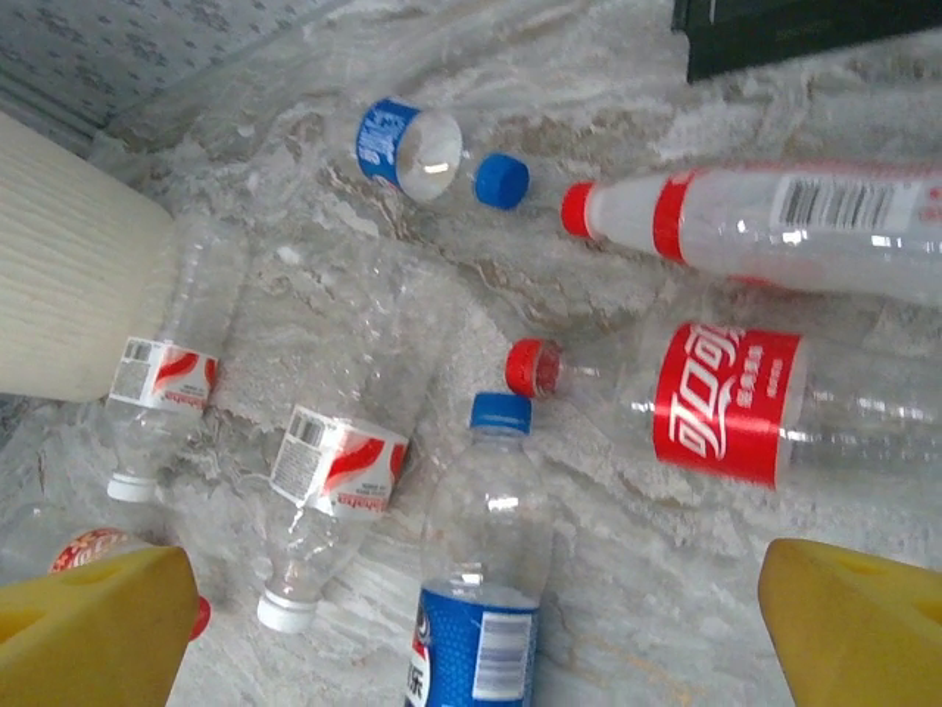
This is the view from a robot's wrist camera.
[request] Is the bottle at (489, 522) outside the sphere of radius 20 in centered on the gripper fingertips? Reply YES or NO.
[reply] NO
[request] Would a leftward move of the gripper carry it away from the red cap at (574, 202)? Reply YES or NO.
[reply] YES
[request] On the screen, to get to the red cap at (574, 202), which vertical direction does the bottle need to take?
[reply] up
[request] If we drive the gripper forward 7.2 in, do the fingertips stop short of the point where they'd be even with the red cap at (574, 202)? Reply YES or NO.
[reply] YES
